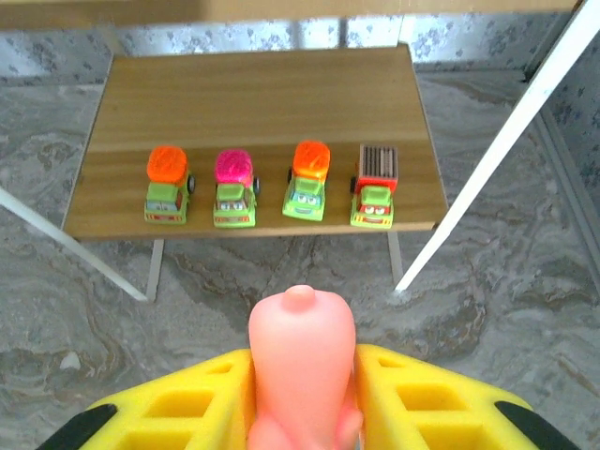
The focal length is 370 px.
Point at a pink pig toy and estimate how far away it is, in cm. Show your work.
Position in the image: (303, 332)
Opposite edges: (254, 367), (352, 367)
Size in pixels = 352 - 254 = 98 px
Real size ≈ 2.2 cm
Distance = focal length × real size / size in pixels = 370 × 2.2 / 98 = 8.3 cm
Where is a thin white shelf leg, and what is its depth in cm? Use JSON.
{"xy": [153, 292], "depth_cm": 41.4}
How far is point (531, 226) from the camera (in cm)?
44.6
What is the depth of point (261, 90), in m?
0.334
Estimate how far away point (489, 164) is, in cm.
20.1
